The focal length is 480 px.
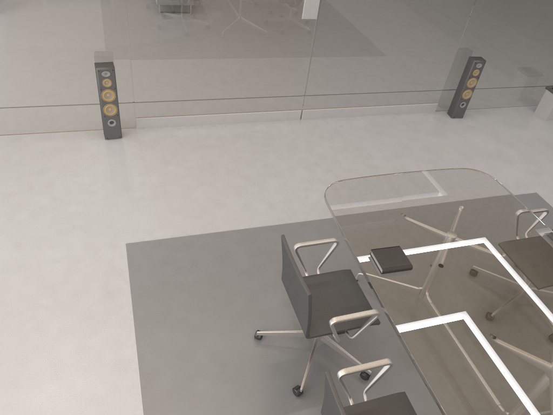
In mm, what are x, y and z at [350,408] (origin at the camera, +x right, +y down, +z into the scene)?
(349, 952, 2266)

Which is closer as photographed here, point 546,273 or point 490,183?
point 546,273

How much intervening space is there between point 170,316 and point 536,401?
2051 mm

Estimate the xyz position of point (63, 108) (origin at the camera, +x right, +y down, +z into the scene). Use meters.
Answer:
(-1.93, -0.89, 4.33)

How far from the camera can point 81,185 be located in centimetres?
393

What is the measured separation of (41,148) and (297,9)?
103 inches

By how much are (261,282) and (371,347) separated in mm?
857

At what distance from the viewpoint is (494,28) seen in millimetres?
5172

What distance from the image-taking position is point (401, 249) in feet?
8.75

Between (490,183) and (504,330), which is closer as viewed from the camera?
(504,330)

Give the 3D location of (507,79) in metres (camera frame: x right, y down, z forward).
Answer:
(2.75, -1.53, 5.71)

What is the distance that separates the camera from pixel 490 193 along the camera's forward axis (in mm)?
3242

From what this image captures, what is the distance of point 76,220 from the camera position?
142 inches

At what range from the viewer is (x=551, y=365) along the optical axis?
87.9 inches

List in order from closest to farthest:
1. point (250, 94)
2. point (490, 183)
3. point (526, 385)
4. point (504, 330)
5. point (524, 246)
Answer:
point (526, 385)
point (504, 330)
point (524, 246)
point (490, 183)
point (250, 94)

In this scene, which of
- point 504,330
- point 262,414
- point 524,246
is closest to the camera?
point 504,330

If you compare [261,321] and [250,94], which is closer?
[261,321]

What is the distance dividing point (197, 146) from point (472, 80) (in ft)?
10.3

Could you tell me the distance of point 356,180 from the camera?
3.18 metres

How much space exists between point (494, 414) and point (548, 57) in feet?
16.7

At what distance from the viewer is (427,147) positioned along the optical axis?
16.5 ft

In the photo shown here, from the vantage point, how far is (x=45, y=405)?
254 cm

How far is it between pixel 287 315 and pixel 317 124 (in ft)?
8.47
